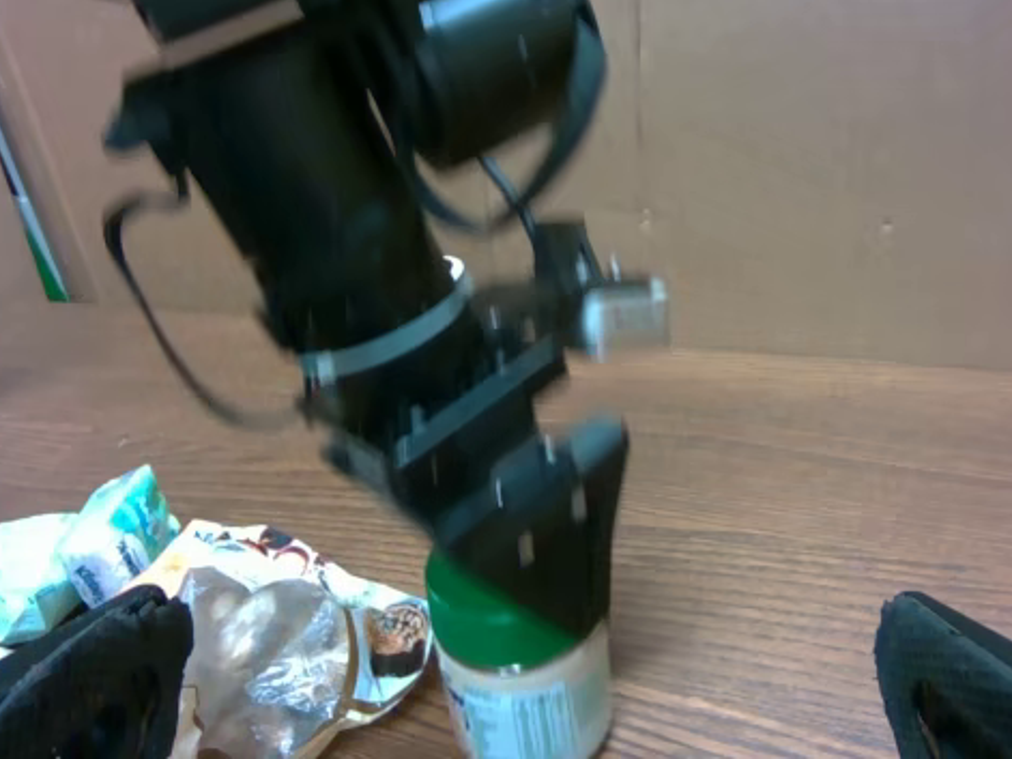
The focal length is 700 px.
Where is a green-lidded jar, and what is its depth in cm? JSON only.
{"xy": [525, 674], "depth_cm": 25.1}
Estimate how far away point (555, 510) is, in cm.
20.1
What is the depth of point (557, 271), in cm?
26.0
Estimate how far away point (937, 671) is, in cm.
8.1
